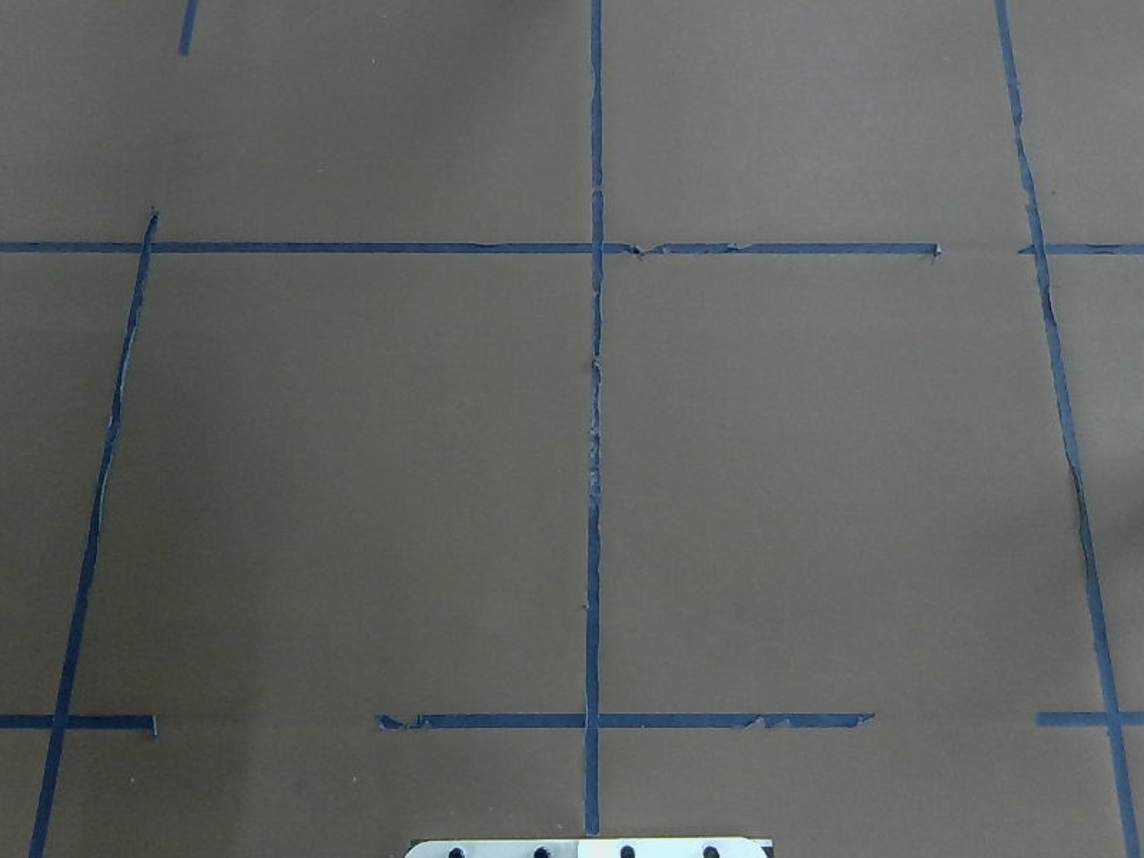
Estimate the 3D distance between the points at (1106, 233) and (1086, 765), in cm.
45.9
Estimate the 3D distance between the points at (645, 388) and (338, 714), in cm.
35.6
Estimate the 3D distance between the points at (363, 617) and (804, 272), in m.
0.477
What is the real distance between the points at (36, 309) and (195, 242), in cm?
14.5
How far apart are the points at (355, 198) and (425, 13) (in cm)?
21.4
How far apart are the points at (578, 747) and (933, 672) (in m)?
0.280
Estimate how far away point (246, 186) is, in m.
0.917
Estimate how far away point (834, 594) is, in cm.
79.1
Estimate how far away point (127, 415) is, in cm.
83.5
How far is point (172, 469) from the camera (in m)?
0.823
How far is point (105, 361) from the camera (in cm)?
85.6
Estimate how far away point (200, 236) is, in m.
0.897
